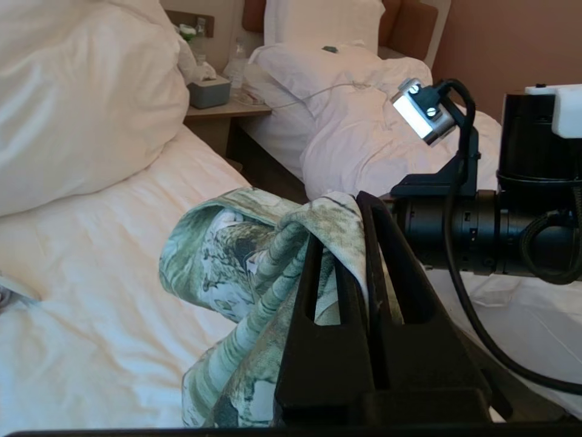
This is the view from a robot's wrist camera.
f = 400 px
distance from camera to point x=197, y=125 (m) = 1.589
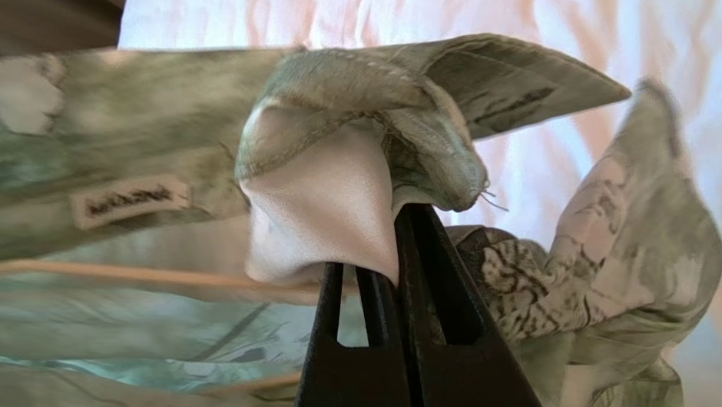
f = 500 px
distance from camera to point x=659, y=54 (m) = 0.345
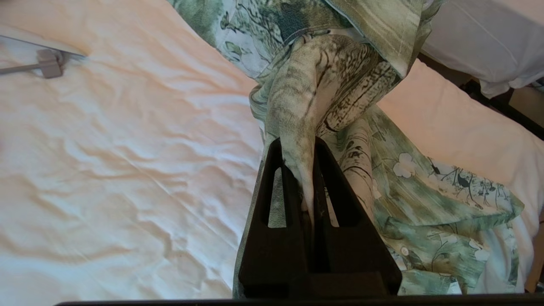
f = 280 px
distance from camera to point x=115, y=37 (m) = 0.531
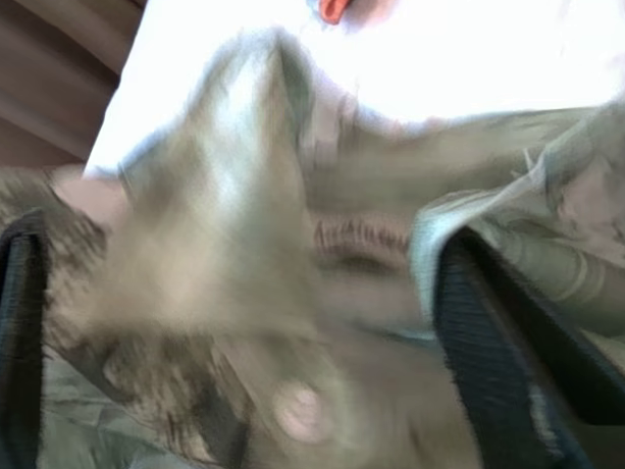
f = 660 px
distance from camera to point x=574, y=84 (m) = 0.565
